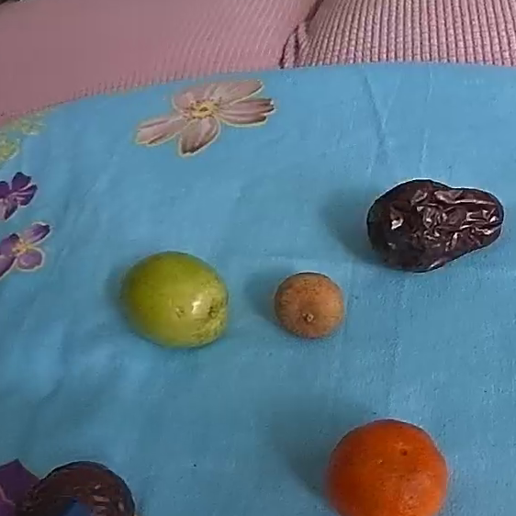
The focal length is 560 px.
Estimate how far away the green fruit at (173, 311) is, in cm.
21.9
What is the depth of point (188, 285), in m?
0.211
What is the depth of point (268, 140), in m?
0.297
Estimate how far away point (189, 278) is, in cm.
21.2
